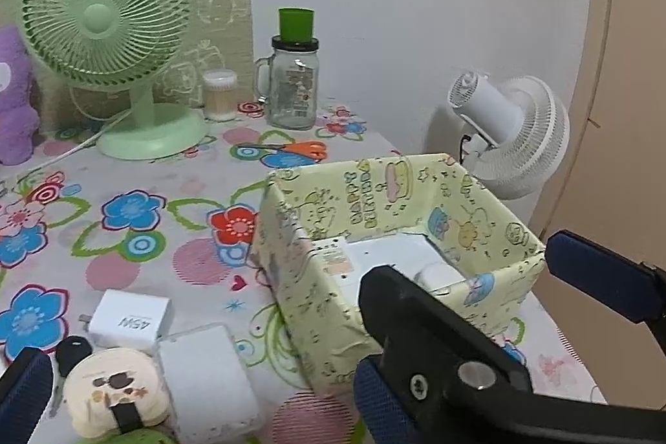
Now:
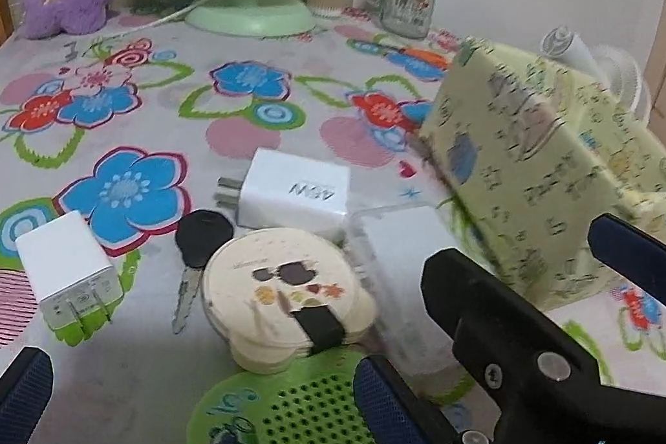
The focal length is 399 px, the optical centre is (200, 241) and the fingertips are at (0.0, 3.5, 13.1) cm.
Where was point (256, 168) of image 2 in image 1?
[100, 308]
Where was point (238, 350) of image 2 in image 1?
[77, 430]
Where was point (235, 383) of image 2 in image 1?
out of view
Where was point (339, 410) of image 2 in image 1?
out of view
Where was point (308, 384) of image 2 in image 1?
out of view
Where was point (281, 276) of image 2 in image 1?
[110, 383]
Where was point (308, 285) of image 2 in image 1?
[125, 389]
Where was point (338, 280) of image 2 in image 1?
[146, 384]
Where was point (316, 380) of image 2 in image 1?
out of view
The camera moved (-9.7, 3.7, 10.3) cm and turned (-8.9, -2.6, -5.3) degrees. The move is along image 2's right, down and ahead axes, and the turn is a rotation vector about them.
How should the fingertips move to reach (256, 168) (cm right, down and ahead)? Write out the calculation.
In image 1: (100, 308)
Lens distortion: small
Without the rotation = (100, 308) rotated by (8.9, 2.6, 5.3) degrees = (117, 237)
Parallax in x = 117 - 256 = -139 px
Pixels from centre = 117 - 200 = -83 px
Depth = (focal length * move right - pixels from centre * move ahead) / parallax = (399 * (-9.7) - (-83) * 10.3) / (-139) = (-3870.3 - (-854.9)) / (-139) = -3015.4 / (-139) = 21.7 cm
Right of the camera = (x - centre x) * depth / focal length = (256 - 200) * 21.7 / 399 = 3.0 cm
Down from the camera = (y - centre y) * depth / focal length = (168 - 241) * 21.7 / 399 = -4.0 cm
From the fingertips = (right, down, depth) - fingertips = (3.0, -4.0, 21.7) - (0.0, 3.5, 13.1) = (3.0, -7.5, 8.6) cm
Would the fingertips close on that exact spot? no
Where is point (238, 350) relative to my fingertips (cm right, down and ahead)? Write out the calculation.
In image 1: (77, 430)
Lens distortion: too large to triangulate
Depth ~ 15.3 cm
Right of the camera = (x - centre x) * depth / focal length = (238 - 200) * 15.3 / 399 = 1.5 cm
Down from the camera = (y - centre y) * depth / focal length = (350 - 241) * 15.3 / 399 = 4.2 cm
From the fingertips = (right, down, depth) - fingertips = (1.5, 4.2, 15.3) - (0.0, 3.5, 13.1) = (1.5, 0.7, 2.2) cm
Would the fingertips close on that exact spot? no
